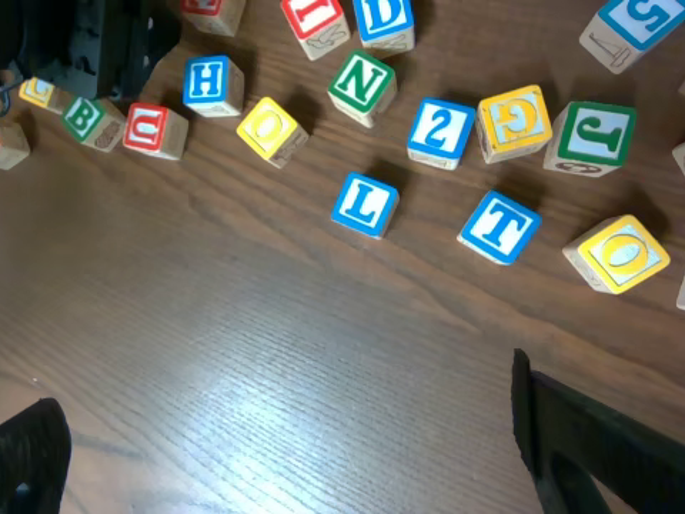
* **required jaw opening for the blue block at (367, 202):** 3 cm
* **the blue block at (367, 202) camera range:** 27 cm
